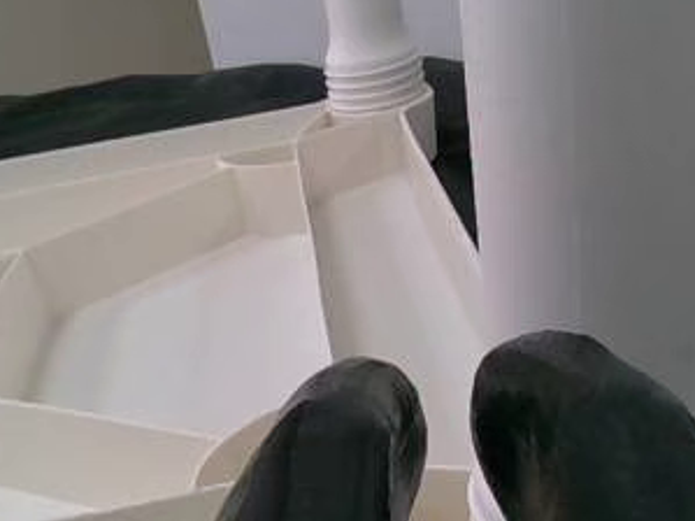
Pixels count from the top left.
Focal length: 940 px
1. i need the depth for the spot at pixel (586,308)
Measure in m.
~0.134 metres
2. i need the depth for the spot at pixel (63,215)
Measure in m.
~0.357 metres
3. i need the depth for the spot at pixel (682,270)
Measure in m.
~0.134 metres
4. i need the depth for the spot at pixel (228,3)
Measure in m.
~0.667 metres
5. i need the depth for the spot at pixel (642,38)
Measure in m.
~0.122 metres
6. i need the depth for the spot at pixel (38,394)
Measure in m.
~0.302 metres
